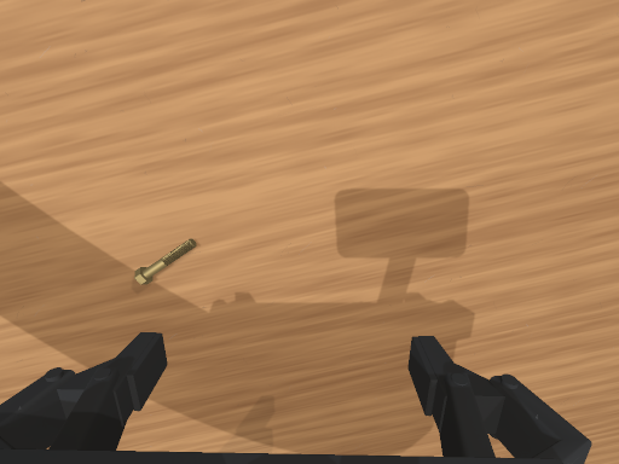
* **camera proximity the surface at (426, 51) vs the surface at (357, 331):** The surface at (426, 51).
* **d(the surface at (426, 51), the bolt at (162, 262)):** 185 millimetres.
* **range to the bolt at (162, 262):** 195 millimetres.
* **extra depth of the surface at (532, 349) over the surface at (411, 231):** 33 millimetres.
* **the surface at (582, 76) distance from viewpoint:** 178 millimetres.
* **distance camera to the surface at (46, 271):** 202 millimetres.
